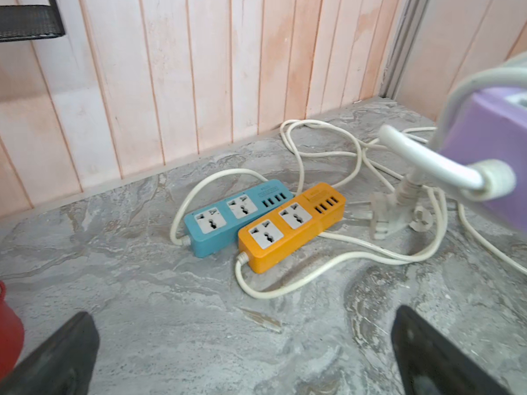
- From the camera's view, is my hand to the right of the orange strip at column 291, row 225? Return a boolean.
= false
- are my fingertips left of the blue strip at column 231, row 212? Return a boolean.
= false
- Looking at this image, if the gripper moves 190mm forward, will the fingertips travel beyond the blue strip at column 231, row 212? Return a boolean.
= false
